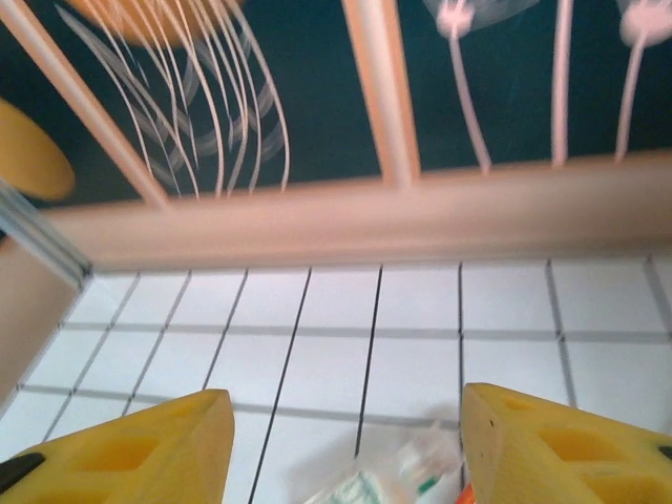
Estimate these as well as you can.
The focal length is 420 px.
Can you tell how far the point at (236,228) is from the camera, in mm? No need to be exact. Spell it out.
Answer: Six hundred three millimetres
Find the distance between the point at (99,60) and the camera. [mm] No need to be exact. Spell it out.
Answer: Four hundred thirty-two millimetres
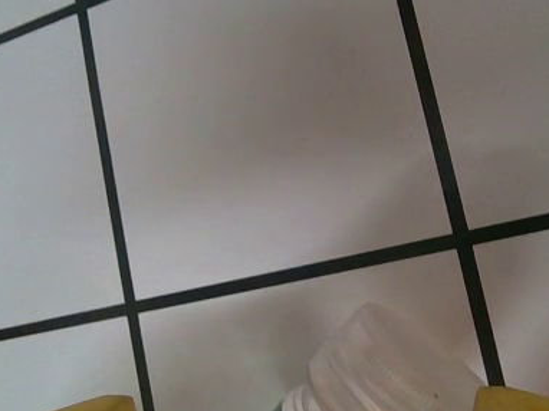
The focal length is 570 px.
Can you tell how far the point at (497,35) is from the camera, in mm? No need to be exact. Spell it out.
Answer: One hundred forty-three millimetres
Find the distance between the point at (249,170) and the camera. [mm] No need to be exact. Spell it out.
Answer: One hundred sixty-four millimetres
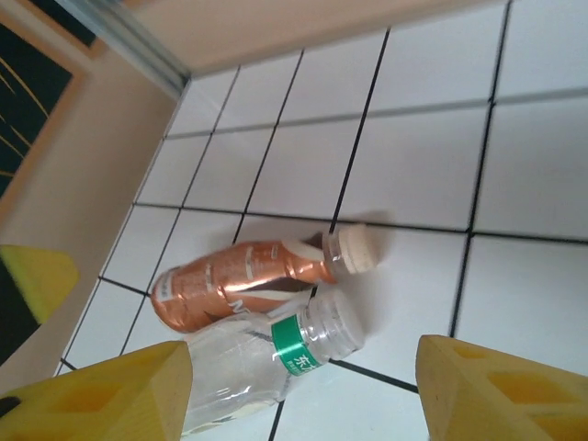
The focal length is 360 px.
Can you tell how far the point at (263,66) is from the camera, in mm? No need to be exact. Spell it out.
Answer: Four hundred thirty-three millimetres
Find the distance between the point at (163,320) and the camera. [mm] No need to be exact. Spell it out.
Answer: Two hundred sixty-four millimetres
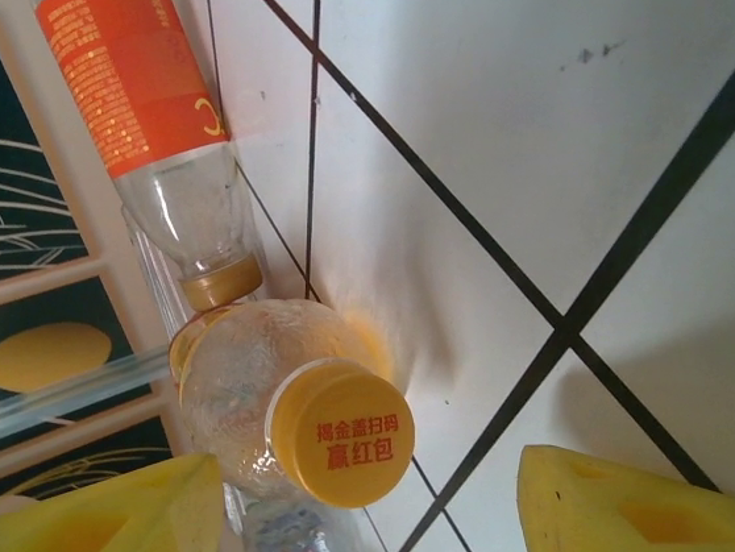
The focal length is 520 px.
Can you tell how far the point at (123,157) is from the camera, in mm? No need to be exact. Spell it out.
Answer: Two hundred twenty-five millimetres
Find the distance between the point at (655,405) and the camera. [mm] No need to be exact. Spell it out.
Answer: Seventy-seven millimetres
